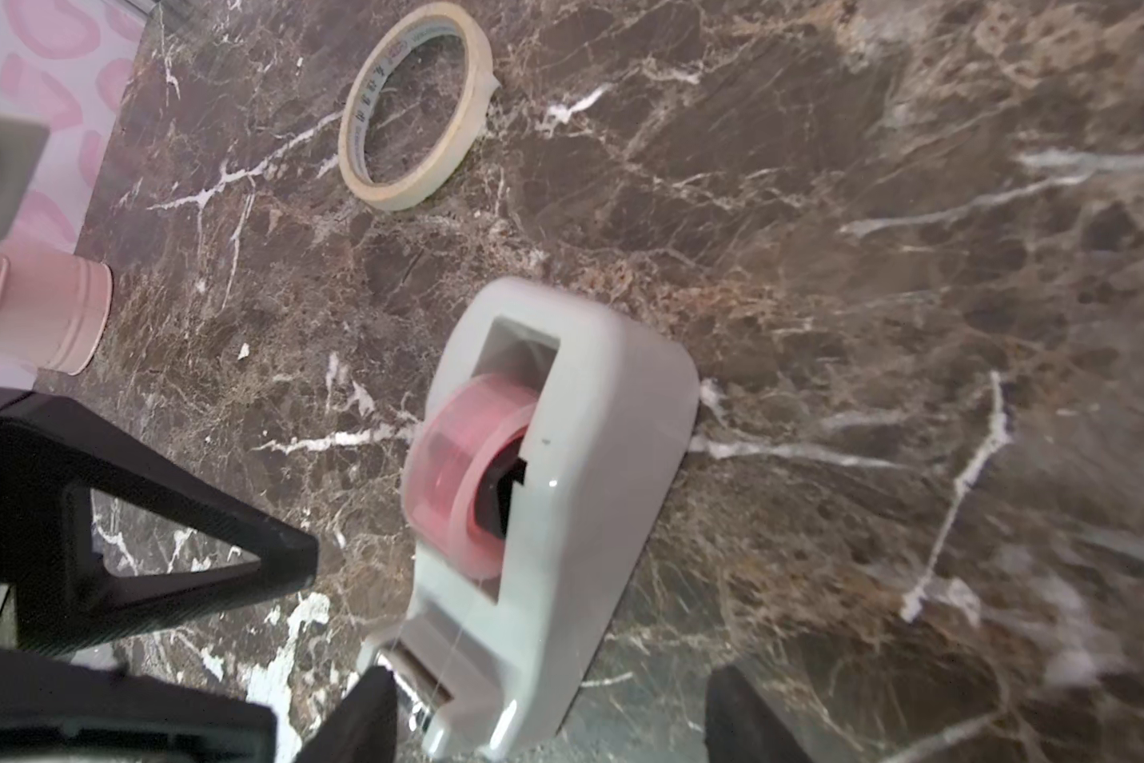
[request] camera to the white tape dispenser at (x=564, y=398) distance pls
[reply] Roughly 12.2 cm.
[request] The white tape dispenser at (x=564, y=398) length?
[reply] Roughly 10.7 cm.
